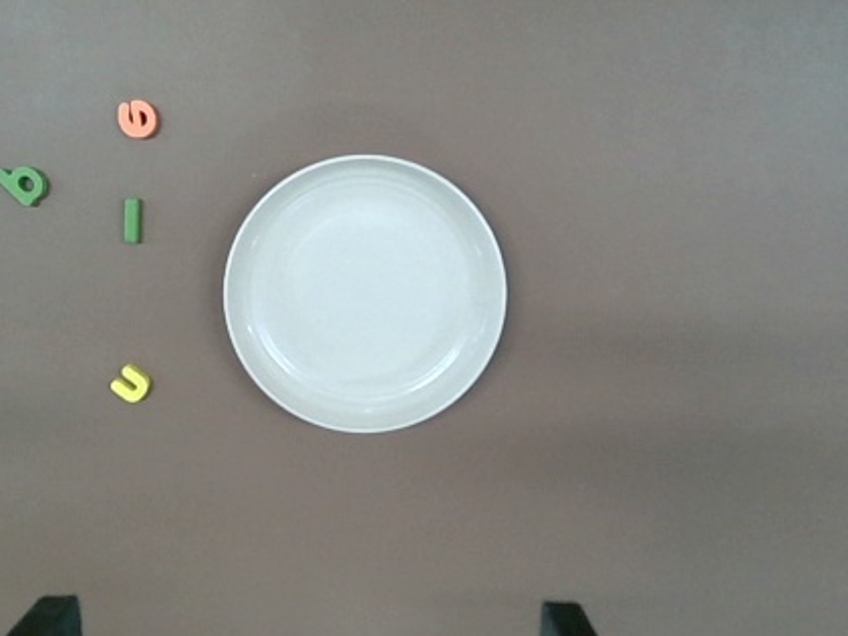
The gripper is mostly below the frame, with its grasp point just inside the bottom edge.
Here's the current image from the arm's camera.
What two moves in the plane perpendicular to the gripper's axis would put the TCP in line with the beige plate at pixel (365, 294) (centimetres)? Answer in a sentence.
The alignment correction needed for the beige plate at pixel (365, 294) in gripper coordinates is 1.2 cm to the right and 4.2 cm up.
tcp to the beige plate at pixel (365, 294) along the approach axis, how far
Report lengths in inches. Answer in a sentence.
Measured along the approach axis, the fingertips are short of the beige plate at pixel (365, 294) by 16.2 in.
